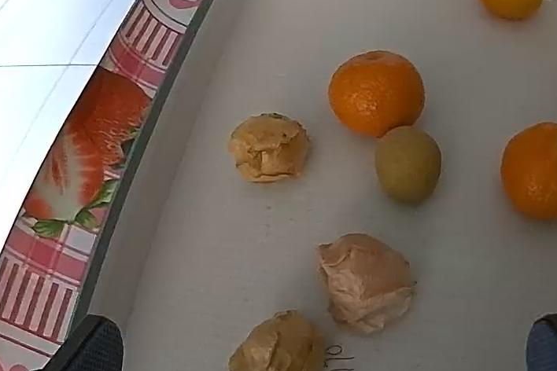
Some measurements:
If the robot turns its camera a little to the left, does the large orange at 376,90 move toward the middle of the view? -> no
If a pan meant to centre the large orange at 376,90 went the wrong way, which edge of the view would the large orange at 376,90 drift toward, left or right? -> right
